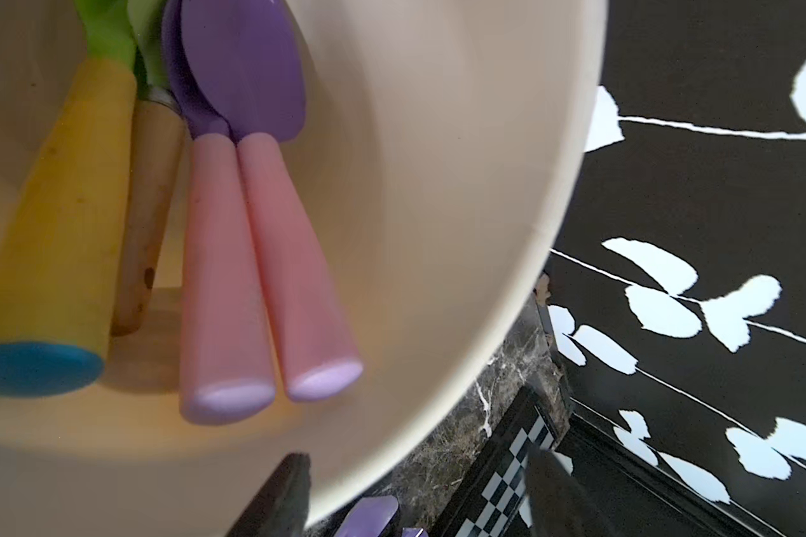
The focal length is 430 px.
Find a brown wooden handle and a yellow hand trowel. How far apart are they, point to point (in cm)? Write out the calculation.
Brown wooden handle: pixel (157, 133), depth: about 16.1 cm
Yellow hand trowel: pixel (35, 347), depth: about 8.9 cm
Difference across the image: about 5.9 cm
Depth difference = 16.1 - 8.9 = 7.2 cm
Total distance = sqrt(difference across the image^2 + depth difference^2) = sqrt(5.9^2 + 7.2^2) = 9.3 cm
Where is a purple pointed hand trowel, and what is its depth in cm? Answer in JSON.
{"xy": [369, 517], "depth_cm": 42.9}
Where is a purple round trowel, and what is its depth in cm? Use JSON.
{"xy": [238, 40], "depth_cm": 19.0}
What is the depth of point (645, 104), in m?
0.33
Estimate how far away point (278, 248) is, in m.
0.15
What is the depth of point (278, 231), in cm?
15.3
